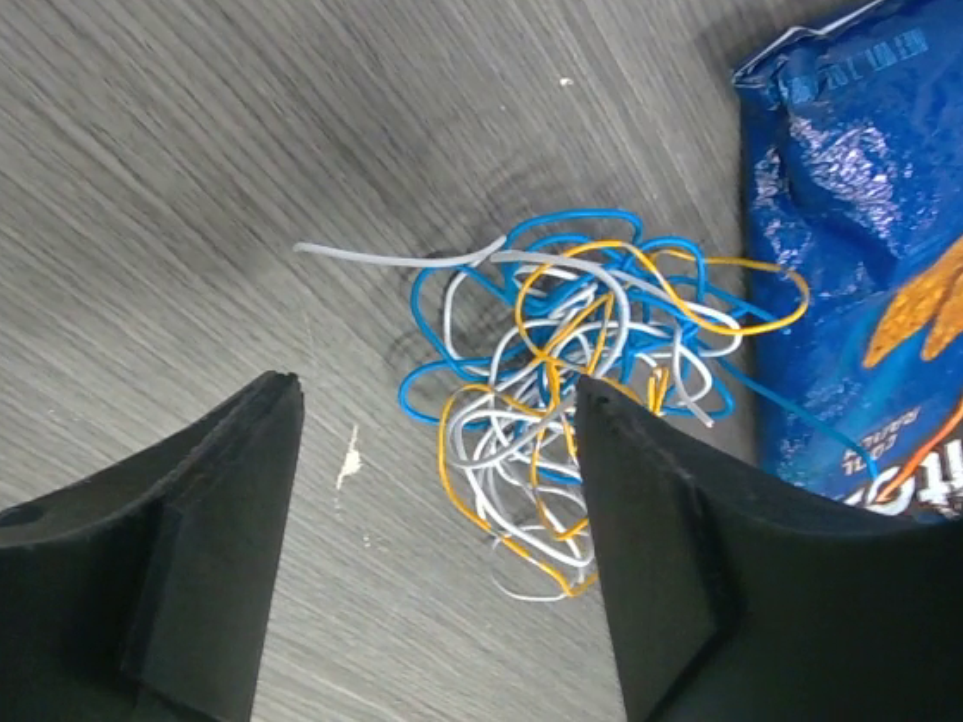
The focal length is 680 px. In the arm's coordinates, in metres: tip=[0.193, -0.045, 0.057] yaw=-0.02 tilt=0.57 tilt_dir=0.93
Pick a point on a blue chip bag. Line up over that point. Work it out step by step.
Blue chip bag: at (872, 105)
Where the gripper would land: (380, 314)
Offset right in the picture ≈ 0.124 m
Offset up in the picture ≈ 0.055 m
Picture right, in the arm's axes = (cos(yaw), sin(yaw)) = (cos(-0.02), sin(-0.02)) = (1.000, -0.020)
Picture up, in the arm's axes = (-sin(yaw), cos(yaw)) = (0.020, 1.000)
Move = offset right × picture right + offset up × picture up = 0.124 × (1.000, -0.020) + 0.055 × (0.020, 1.000) = (0.125, 0.053) m
New position = tip + move = (0.193, -0.045) + (0.125, 0.053) = (0.318, 0.008) m
Distance to move = √(0.125² + 0.053²) = 0.136 m
Lined up to begin with (within 0.02 m)? 0.136 ≥ 0.02, so no
